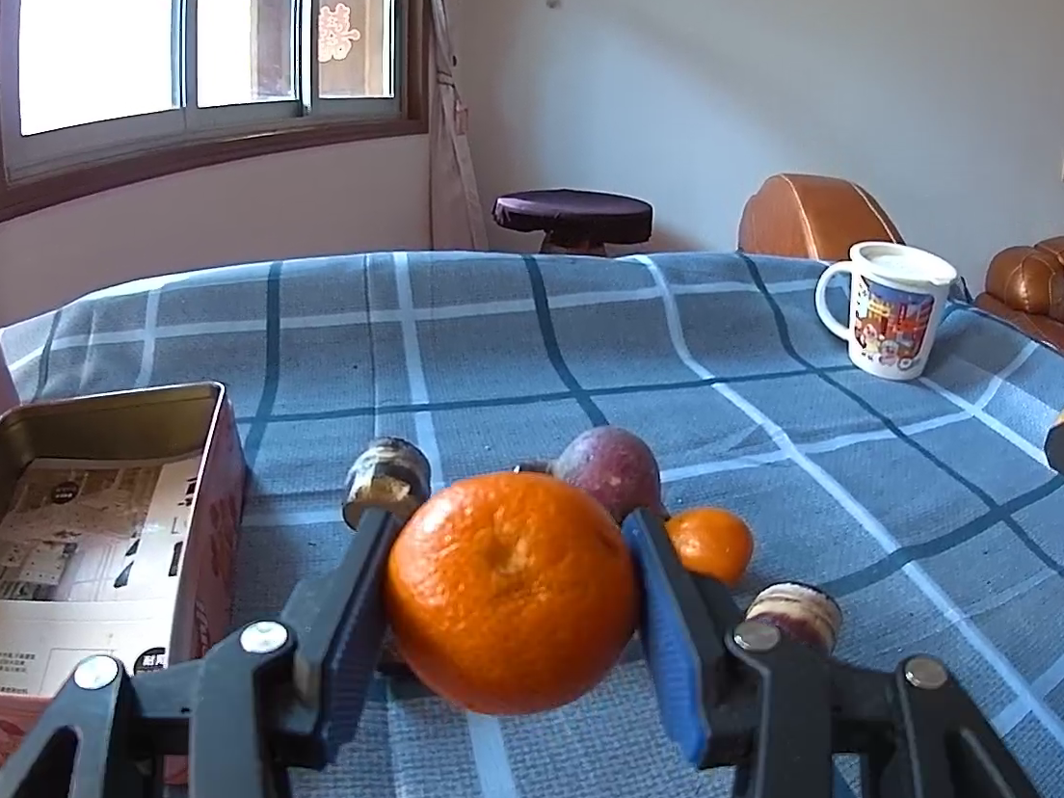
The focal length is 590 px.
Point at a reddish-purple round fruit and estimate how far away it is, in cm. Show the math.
Location: (605, 462)
Edge pixels: (574, 439), (661, 504)
Size in the image = sqrt((661 - 574)**2 + (504 - 439)**2) = 109 px
Physical size ~ 4.7 cm
Depth = focal length * physical size / size in the image = 590 * 4.7 / 109 = 25.4 cm
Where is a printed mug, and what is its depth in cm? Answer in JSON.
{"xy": [900, 287], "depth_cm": 38.9}
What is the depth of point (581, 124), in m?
2.437
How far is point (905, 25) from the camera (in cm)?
177.5
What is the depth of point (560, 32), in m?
2.281
